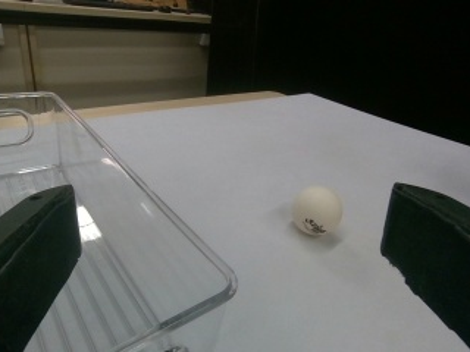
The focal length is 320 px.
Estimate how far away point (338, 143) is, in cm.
46.3
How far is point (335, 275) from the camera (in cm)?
22.9
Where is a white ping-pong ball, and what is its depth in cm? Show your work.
Pixel: (317, 207)
Edge pixels: (293, 211), (341, 211)
Span in pixels = 341 - 293 = 48 px
Actual span ≈ 3.7 cm
Distance from the camera = focal length * actual span / span in pixels = 320 * 3.7 / 48 = 24.7 cm
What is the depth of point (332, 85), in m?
1.048
